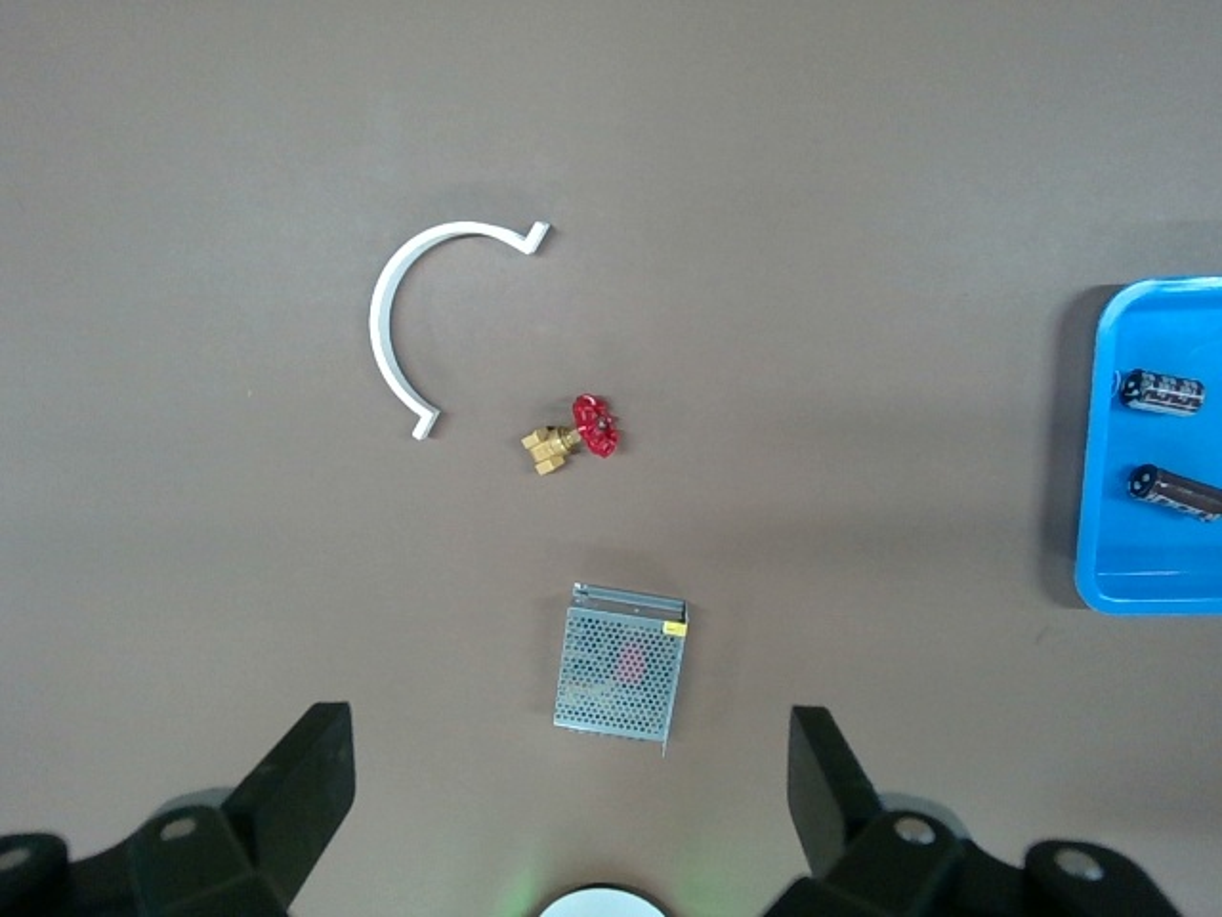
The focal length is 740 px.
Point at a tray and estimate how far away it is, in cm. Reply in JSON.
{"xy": [1148, 558], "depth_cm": 60.9}
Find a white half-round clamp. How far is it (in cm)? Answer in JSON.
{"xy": [527, 243], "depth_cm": 56.5}
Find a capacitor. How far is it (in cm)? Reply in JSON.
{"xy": [1159, 488], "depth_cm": 57.2}
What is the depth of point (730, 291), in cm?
58.7
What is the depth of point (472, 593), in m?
0.65
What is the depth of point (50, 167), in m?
0.60
